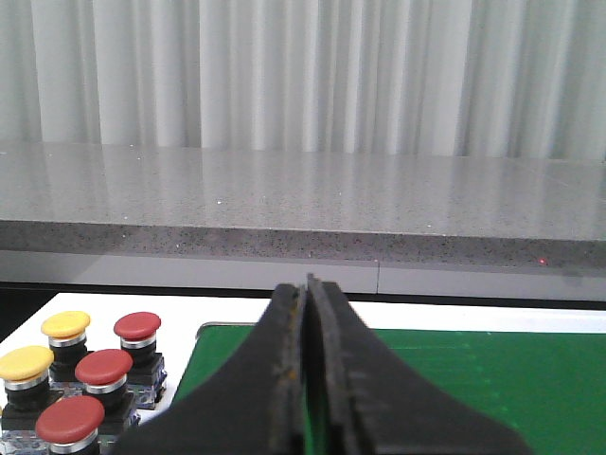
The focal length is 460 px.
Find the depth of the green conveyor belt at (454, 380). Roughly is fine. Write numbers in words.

thirty-four centimetres

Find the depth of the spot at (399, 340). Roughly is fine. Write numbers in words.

thirty-nine centimetres

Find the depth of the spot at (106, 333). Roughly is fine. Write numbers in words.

fifty-two centimetres

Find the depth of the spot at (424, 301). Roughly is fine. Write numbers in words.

sixty-one centimetres

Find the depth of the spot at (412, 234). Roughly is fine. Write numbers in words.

fifty-seven centimetres

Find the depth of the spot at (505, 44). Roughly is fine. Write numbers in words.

one hundred ten centimetres

